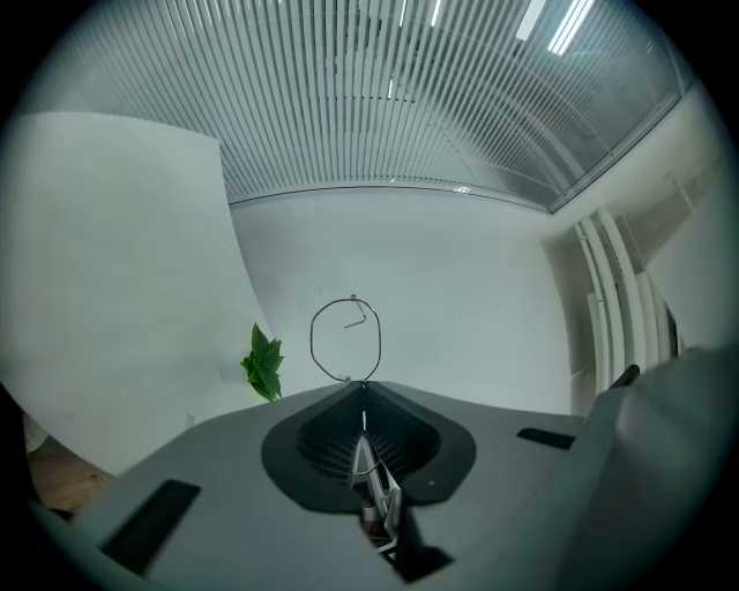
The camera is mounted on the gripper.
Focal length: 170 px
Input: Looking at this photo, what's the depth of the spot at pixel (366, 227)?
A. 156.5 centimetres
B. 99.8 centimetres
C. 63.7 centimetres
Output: C.
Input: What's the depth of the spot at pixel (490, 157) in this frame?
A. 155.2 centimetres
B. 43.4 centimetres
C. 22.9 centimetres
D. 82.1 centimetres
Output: B.
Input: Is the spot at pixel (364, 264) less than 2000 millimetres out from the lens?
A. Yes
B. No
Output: A.
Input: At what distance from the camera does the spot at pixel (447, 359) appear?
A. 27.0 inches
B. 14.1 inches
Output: A.
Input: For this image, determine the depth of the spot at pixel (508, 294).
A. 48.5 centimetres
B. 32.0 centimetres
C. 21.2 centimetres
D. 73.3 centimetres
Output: D.
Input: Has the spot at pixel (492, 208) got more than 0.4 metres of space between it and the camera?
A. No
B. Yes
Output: B.
